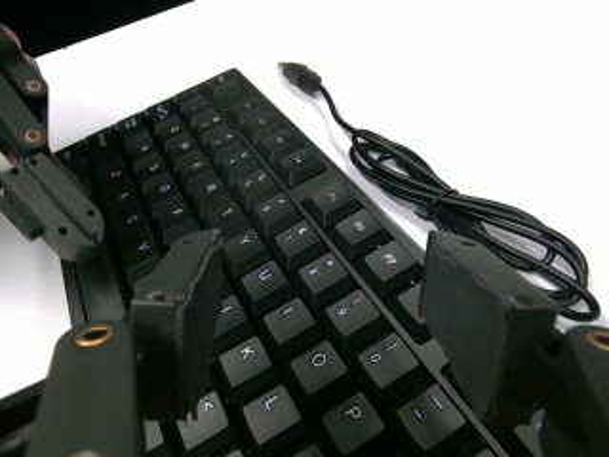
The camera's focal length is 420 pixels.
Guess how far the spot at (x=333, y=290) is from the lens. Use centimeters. 14.5 centimeters or so.
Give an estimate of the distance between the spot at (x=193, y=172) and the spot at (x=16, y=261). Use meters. Straight line: 0.102 meters.
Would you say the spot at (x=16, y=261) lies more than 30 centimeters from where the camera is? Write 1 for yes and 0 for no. 0
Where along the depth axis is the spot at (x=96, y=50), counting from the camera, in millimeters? That's 353 millimeters.
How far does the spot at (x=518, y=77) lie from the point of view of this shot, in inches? Depth: 9.6 inches.
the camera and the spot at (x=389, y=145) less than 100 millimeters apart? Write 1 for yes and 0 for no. 0
